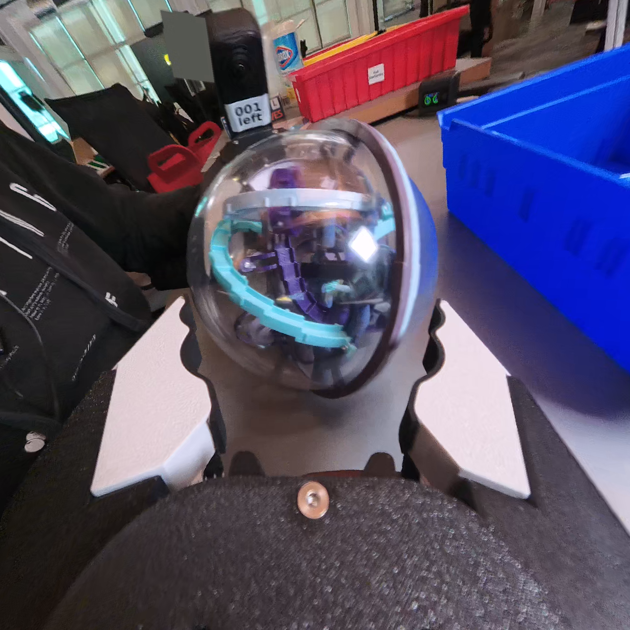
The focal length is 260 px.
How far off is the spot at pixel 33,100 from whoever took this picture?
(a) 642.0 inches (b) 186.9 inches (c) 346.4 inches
(b)
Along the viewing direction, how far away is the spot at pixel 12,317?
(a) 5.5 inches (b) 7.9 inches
(b)
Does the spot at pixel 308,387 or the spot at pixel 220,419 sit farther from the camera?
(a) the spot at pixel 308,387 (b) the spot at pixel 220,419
(a)
